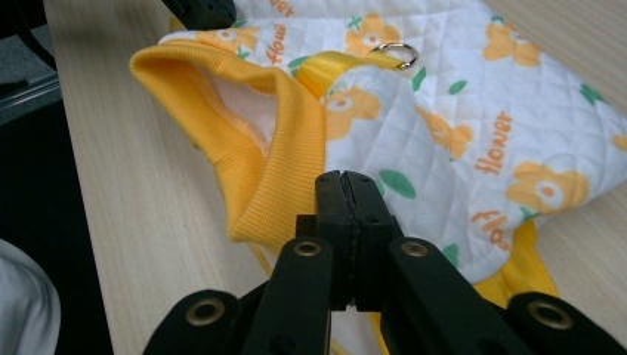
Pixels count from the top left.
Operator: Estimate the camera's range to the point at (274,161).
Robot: 9.8 cm.
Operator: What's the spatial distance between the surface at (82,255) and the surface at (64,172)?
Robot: 8.4 cm.
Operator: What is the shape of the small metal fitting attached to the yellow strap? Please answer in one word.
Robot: Ring
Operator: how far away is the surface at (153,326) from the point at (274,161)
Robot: 9.8 cm.
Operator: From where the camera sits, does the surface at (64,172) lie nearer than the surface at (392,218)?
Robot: Nope.
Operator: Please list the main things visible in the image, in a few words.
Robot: Quilted floral garment, metal ring, black gripper, wooden-looking table
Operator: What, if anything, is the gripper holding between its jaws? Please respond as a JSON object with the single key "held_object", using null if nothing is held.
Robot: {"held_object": null}
